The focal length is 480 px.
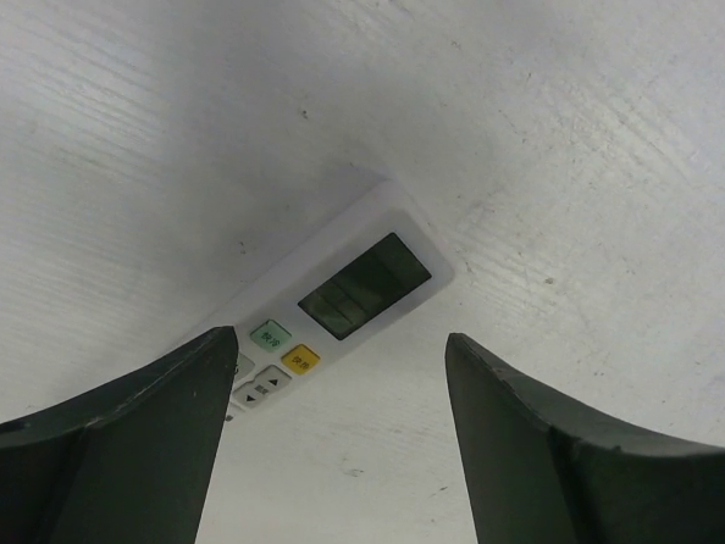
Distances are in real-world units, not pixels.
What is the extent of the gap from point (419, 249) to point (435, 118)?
0.127ft

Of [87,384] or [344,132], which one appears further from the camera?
[87,384]

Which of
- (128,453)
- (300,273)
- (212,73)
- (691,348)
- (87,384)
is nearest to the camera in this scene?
(128,453)

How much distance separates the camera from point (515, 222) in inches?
6.52

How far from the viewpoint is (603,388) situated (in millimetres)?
224

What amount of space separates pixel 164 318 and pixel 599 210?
157mm

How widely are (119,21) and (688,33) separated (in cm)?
15.4

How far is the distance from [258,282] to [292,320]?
0.019 metres

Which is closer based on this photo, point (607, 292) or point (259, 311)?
point (259, 311)

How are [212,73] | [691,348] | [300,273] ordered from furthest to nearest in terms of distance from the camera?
[691,348]
[300,273]
[212,73]

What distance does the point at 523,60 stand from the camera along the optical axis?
13.6cm

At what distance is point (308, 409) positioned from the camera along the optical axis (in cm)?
20.2

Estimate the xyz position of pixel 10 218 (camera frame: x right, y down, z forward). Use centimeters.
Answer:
(-10.3, -1.6, 13.8)

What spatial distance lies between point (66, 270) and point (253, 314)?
0.061 metres

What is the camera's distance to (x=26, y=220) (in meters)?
0.139

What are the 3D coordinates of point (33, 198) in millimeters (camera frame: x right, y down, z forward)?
(-95, -21, 136)

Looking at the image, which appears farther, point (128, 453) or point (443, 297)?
point (443, 297)

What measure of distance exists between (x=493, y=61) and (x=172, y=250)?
4.37 inches

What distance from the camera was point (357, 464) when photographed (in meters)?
0.228

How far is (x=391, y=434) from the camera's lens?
0.219 metres

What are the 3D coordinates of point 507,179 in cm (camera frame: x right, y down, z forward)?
(4.7, -3.0, 15.6)

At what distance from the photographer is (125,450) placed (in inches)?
3.10

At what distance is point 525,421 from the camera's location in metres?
0.080
